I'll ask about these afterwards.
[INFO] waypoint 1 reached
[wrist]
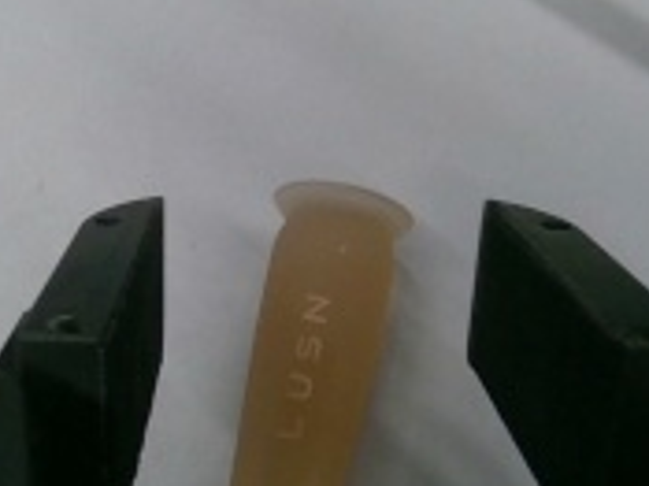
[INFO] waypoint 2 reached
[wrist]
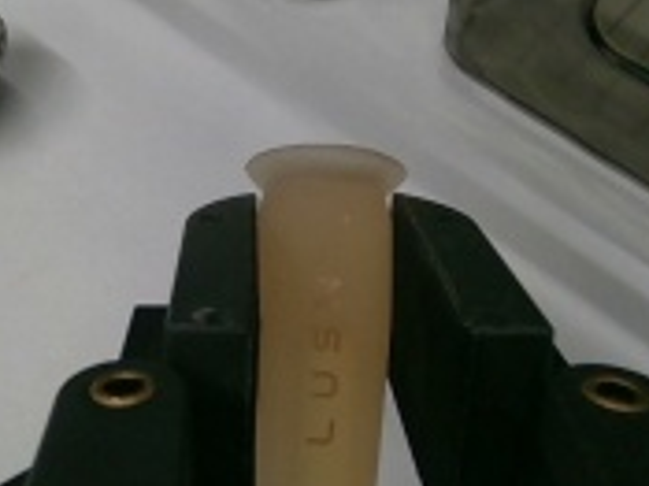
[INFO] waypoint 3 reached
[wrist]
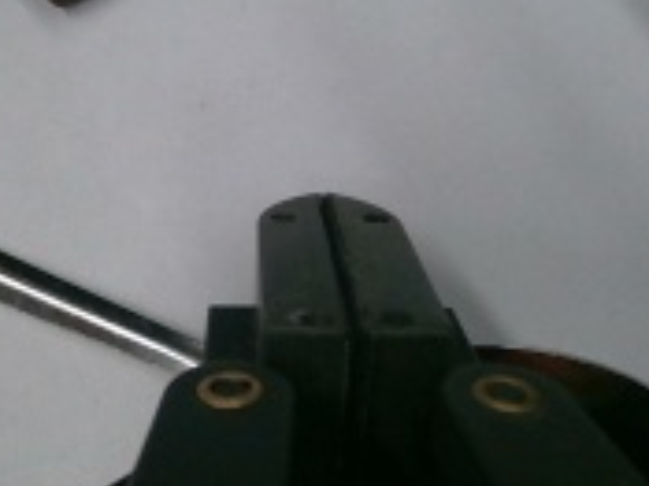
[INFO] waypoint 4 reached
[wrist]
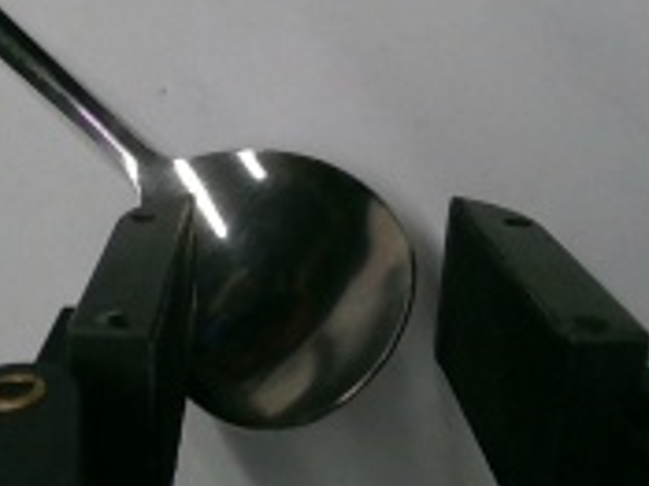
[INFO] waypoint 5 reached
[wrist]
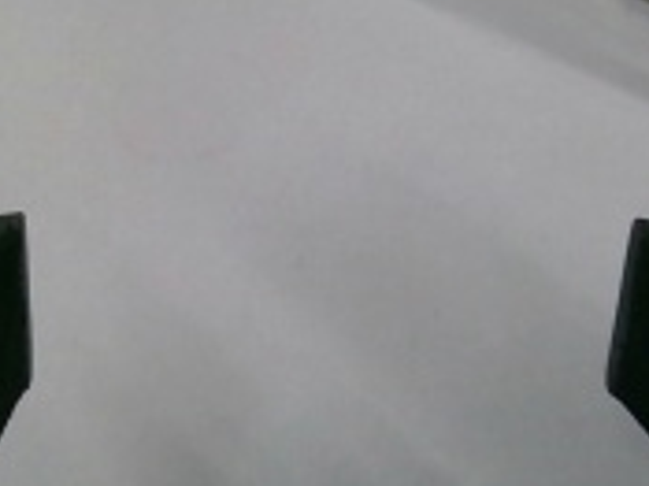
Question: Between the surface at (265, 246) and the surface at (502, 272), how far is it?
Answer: 47 millimetres.

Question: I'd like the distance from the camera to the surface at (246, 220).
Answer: 171 millimetres.

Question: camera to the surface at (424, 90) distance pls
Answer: 191 millimetres.

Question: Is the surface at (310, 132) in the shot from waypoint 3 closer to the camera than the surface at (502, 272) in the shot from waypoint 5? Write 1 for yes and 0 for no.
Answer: 1

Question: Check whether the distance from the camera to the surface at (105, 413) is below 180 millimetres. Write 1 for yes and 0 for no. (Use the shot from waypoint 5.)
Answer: 1

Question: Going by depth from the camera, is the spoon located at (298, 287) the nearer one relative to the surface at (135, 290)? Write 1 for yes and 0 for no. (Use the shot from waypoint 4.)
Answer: 0

